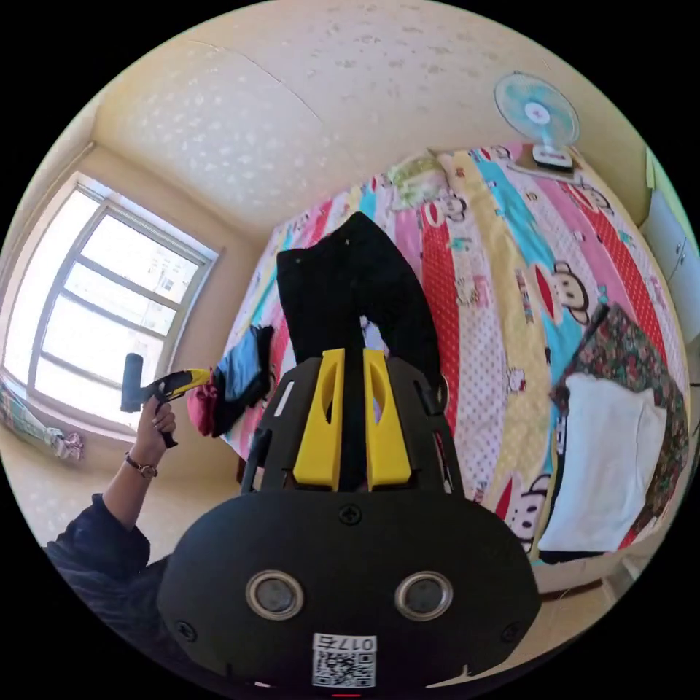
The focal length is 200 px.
<question>Find the distance between the spot at pixel x=486, y=397 and the spot at pixel x=386, y=202.
(A) 0.89 meters
(B) 0.44 meters</question>
<answer>A</answer>
<question>Would the spot at pixel x=486, y=397 be more than 0.2 meters from the camera in this shot?
(A) No
(B) Yes</question>
<answer>B</answer>
<question>What's farther from the viewpoint: the spot at pixel x=413, y=190 or the spot at pixel x=386, y=202?
(A) the spot at pixel x=413, y=190
(B) the spot at pixel x=386, y=202</question>
<answer>B</answer>
<question>Quick one: the spot at pixel x=492, y=298 nearer the lens than the spot at pixel x=231, y=217?
(A) No
(B) Yes</question>
<answer>B</answer>
<question>Give me the range from the camera to the spot at pixel x=229, y=393.
(A) 0.82 meters
(B) 0.25 meters
(C) 0.45 meters
(D) 1.47 meters</question>
<answer>A</answer>
<question>distance from camera to the spot at pixel x=337, y=522?
(A) 0.40 meters
(B) 0.04 meters
(C) 0.19 meters
(D) 0.09 meters</question>
<answer>B</answer>
<question>Could you tell me how far apart the spot at pixel x=231, y=217 and the spot at pixel x=337, y=522 really are?
(A) 5.66 meters
(B) 1.25 meters
(C) 3.42 meters
(D) 2.07 meters</question>
<answer>D</answer>
